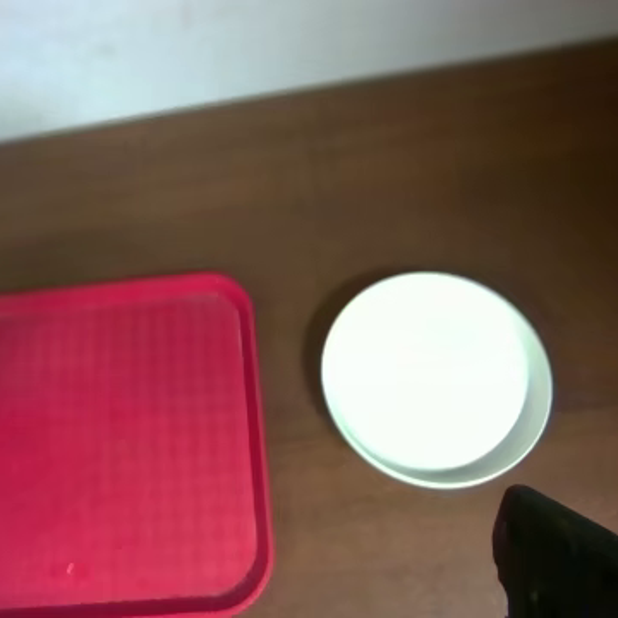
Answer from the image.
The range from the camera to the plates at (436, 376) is 19.4 in.
